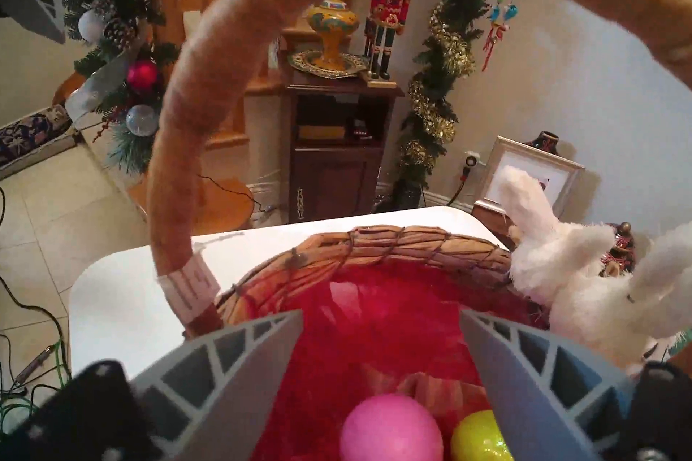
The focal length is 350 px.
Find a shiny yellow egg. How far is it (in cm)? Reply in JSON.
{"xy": [483, 460], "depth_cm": 13.2}
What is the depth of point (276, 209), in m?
1.435
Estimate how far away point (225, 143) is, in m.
1.220
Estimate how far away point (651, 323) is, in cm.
13.5
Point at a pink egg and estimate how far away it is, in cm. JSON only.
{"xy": [390, 438], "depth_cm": 11.6}
